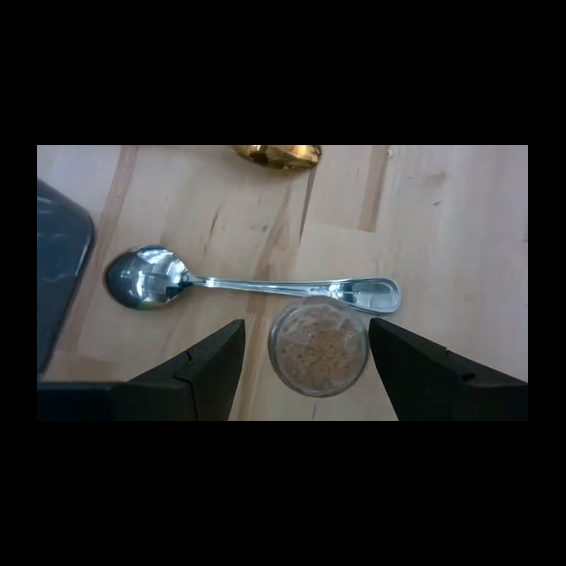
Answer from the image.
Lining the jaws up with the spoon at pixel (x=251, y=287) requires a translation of 3.0 cm left and 0.5 cm up.
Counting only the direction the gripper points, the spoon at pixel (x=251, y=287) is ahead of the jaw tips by 3.9 cm.
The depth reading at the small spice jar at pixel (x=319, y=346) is 9.1 cm.
